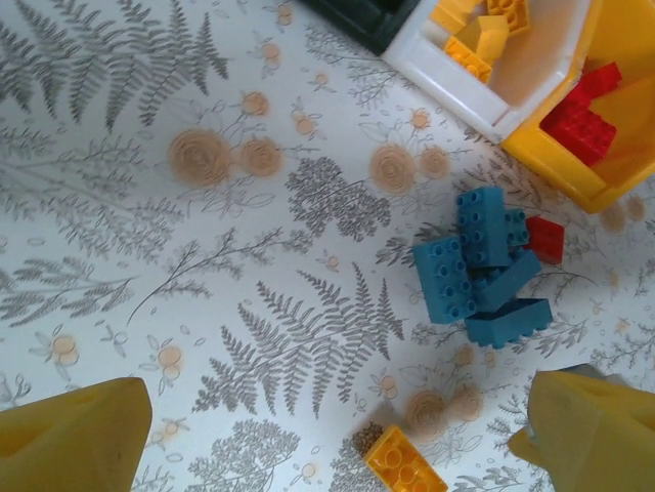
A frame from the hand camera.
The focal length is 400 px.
pixel (609, 182) camera depth: 350mm
nearer to lens (the orange-yellow bin / pixel (280, 125)): pixel (280, 125)
farther of pixel (557, 257) and pixel (303, 470): pixel (557, 257)
